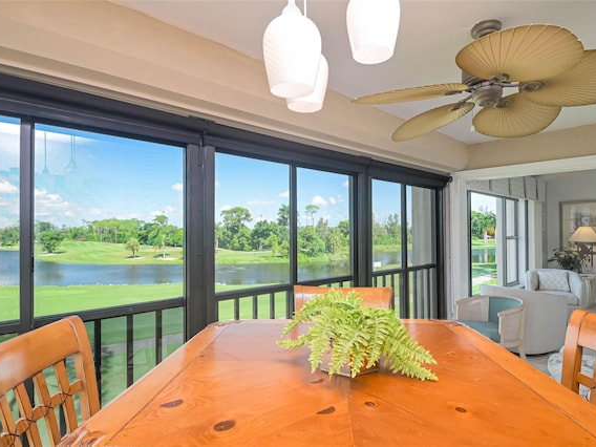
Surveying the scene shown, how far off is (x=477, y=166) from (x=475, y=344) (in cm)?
362

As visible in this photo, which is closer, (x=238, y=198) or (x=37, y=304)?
(x=37, y=304)

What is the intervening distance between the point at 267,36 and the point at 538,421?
108 centimetres

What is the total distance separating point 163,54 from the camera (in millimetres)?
1835

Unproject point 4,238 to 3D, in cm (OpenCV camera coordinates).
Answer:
(-136, 7, 169)

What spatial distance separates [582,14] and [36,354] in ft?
8.73

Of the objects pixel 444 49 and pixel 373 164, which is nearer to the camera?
pixel 444 49

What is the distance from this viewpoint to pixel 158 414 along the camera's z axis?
823mm

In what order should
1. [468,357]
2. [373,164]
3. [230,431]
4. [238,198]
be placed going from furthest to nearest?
[373,164]
[238,198]
[468,357]
[230,431]

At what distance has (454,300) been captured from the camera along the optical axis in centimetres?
447

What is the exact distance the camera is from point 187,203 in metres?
2.29

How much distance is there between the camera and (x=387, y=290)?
1.88m

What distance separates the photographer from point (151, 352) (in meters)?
2.27

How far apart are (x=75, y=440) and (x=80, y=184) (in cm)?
157

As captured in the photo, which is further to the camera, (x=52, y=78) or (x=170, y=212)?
(x=170, y=212)

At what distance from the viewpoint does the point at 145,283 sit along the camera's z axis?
218 centimetres

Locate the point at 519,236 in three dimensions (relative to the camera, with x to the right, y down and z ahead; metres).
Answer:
(3.96, 0.23, 6.31)

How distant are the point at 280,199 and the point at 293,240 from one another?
0.35 m

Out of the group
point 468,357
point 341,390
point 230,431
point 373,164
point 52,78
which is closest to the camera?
point 230,431

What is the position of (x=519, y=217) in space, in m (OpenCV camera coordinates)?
(3.96, -0.10, 6.32)

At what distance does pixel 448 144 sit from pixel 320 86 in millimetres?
3348

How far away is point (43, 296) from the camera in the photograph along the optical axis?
181cm

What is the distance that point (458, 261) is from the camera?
4461mm
